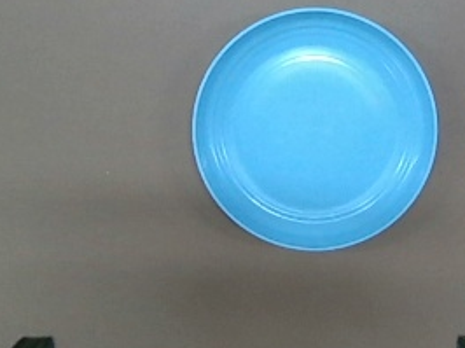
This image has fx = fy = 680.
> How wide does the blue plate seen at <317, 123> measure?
0.197 m
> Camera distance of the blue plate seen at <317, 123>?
0.566 m
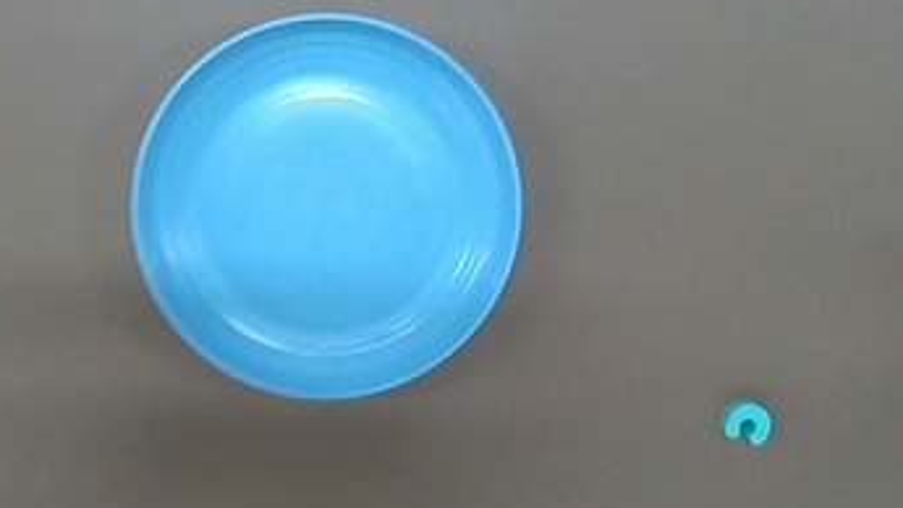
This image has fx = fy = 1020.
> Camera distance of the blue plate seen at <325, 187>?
0.534 m
